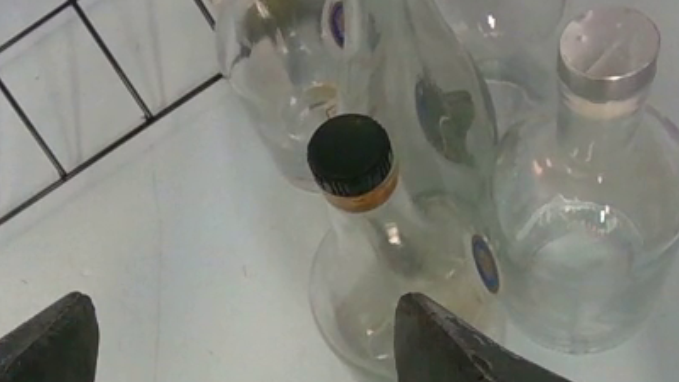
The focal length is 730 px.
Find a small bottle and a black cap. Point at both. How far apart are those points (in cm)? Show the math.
Small bottle: at (277, 55), depth ≈ 41.8 cm
Black cap: at (352, 153), depth ≈ 24.3 cm
Difference across the image ≈ 7.4 cm
Depth difference = 41.8 - 24.3 = 17.5 cm
Total distance = √(difference across the image² + depth difference²) = √(7.4² + 17.5²) = 19.0 cm
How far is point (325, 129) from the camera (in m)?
0.249
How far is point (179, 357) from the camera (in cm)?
51.3
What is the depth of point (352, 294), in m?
0.314
